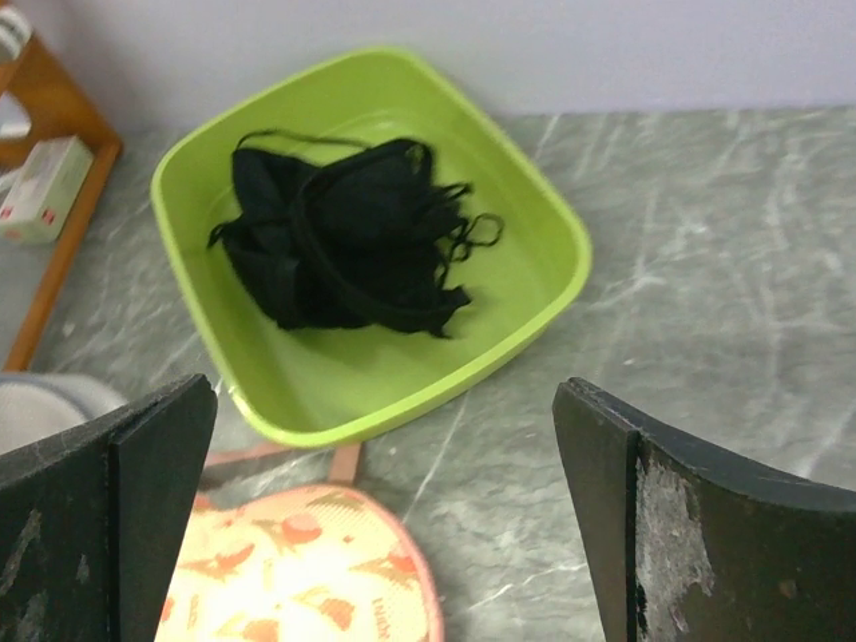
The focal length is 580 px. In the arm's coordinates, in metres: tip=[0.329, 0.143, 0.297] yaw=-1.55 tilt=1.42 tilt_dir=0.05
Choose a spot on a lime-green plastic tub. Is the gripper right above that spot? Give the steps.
Lime-green plastic tub: at (329, 387)
Spot straight below the gripper: (477, 565)
Error right in the image ≈ -0.113 m
Error up in the image ≈ 0.138 m
Image right, in the arm's axes = (cos(yaw), sin(yaw)) = (cos(-1.55), sin(-1.55)) = (0.021, -1.000)
Image up, in the arm's axes = (-sin(yaw), cos(yaw)) = (1.000, 0.021)
Move = error right × image right + error up × image up = -0.113 × (0.021, -1.000) + 0.138 × (1.000, 0.021) = (0.136, 0.116) m
Goal = tip + move = (0.329, 0.143) + (0.136, 0.116) = (0.465, 0.259) m
Length of the move = √(0.136² + 0.116²) = 0.179 m
Lined up (within 0.02 m)? 0.179 ≥ 0.02, so no
